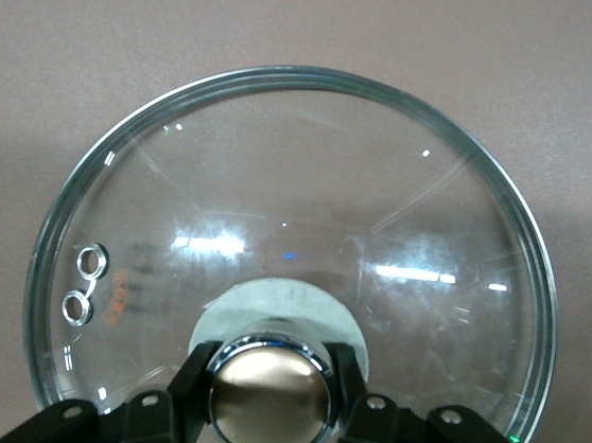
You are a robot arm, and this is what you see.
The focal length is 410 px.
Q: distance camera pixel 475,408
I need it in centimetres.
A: Pixel 475,408 sits about 19 centimetres away.
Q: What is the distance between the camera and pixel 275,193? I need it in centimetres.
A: Depth: 18 centimetres.
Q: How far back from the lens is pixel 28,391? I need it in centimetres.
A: Maybe 21 centimetres.
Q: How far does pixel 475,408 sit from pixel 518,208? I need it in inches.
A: roughly 4 inches
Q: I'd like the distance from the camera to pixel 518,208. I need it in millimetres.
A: Its depth is about 177 millimetres.
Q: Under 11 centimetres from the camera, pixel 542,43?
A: no
